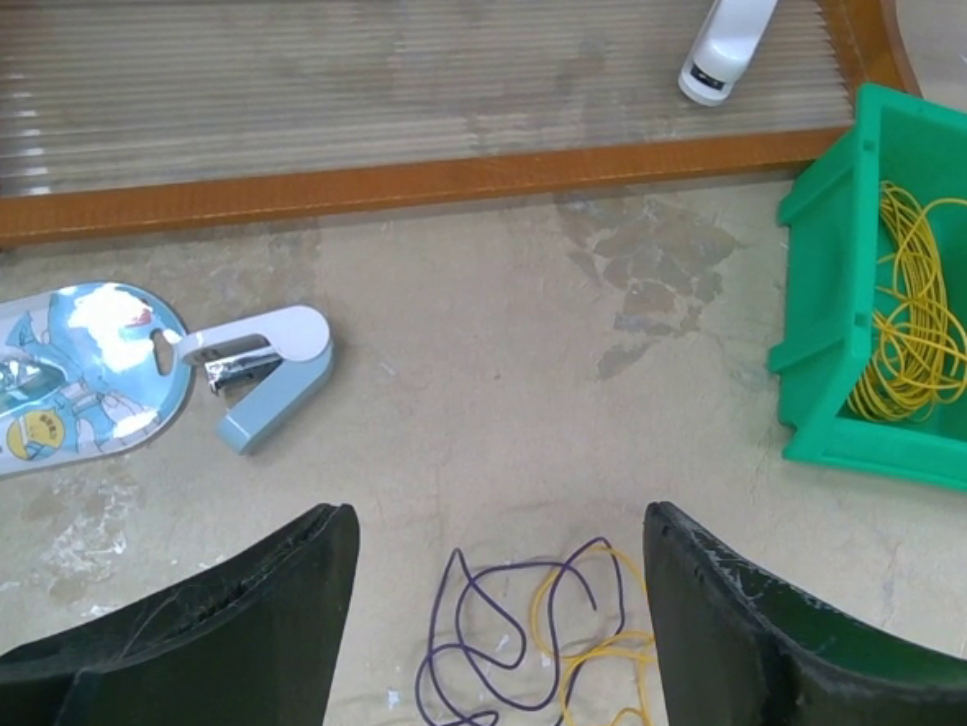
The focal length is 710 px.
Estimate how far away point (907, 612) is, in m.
0.371
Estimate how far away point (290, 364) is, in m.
0.310
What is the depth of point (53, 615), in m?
0.293
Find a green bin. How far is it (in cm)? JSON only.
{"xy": [921, 146], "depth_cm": 36.2}
